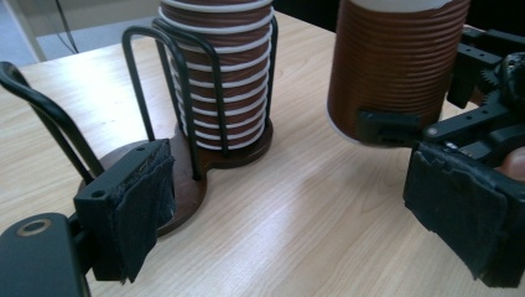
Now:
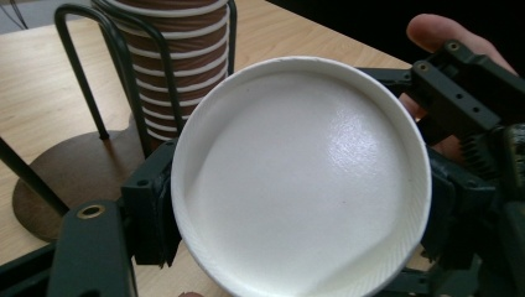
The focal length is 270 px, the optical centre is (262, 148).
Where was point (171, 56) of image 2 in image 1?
[221, 69]
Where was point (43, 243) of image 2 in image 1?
hidden
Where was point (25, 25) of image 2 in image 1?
[76, 49]
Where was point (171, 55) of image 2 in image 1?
[221, 68]
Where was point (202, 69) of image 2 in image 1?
[246, 81]
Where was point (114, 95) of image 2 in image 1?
[160, 108]
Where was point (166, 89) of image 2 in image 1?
[214, 100]
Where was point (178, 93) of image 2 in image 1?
[224, 103]
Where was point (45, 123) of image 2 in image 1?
[101, 132]
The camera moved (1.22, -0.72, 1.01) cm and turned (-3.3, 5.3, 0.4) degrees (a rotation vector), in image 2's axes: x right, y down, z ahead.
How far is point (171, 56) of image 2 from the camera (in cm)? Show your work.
Match in image 1: (221, 69)
Lens distortion: small
Corrected for the turn = (221, 69) rotated by (3.3, -5.3, -0.4) degrees = (193, 51)
Parallax in x = 193 - 171 = 22 px
Pixels from centre = 193 - 262 = -69 px
Depth = (focal length * move right - pixels from centre * move ahead) / parallax = (270 * 1.22 - (-69) * 1.01) / 22 = (329.4 - (-69.69)) / 22 = 399.09 / 22 = 18.1 cm
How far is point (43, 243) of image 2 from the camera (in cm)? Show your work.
Match in image 1: hidden, so can't triangulate
Estimated depth ~ 19.0 cm
